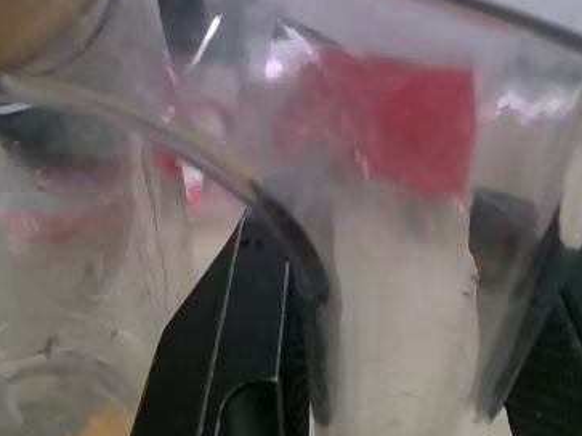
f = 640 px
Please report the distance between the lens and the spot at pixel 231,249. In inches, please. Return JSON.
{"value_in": 3.0}

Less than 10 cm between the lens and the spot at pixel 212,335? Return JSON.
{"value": true}

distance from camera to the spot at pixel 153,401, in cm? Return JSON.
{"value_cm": 6.2}

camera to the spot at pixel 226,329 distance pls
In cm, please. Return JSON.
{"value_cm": 6.7}

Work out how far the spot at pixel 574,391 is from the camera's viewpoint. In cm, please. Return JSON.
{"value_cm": 6.5}

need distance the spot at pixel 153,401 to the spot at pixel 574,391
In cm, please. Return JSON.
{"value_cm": 4.2}

